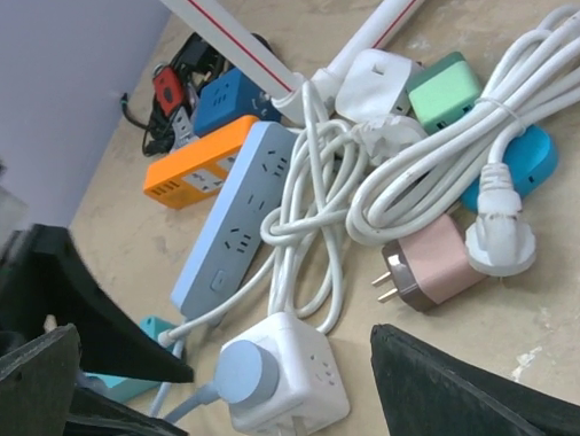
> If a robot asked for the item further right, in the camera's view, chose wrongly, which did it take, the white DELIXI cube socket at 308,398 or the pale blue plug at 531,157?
The white DELIXI cube socket.
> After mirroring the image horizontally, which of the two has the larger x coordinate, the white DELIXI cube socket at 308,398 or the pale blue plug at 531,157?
The white DELIXI cube socket.
